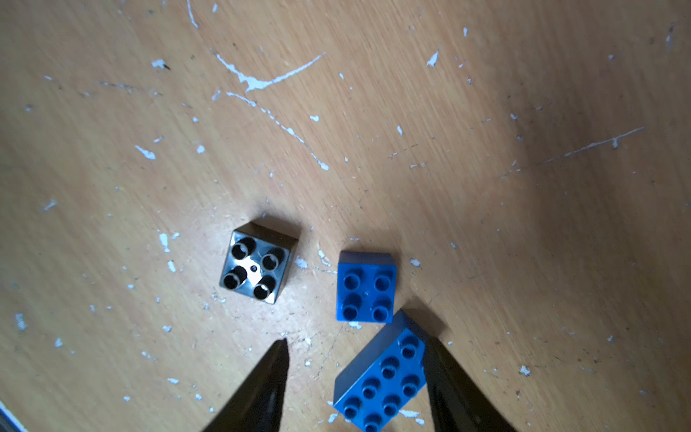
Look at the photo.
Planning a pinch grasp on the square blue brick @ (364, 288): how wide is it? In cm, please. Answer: about 3.1 cm
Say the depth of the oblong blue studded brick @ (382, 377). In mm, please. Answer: about 135 mm
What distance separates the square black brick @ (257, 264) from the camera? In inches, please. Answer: about 5.0 in
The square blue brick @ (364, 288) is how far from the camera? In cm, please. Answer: about 13.0 cm
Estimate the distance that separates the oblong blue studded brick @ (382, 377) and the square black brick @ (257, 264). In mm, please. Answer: about 90 mm
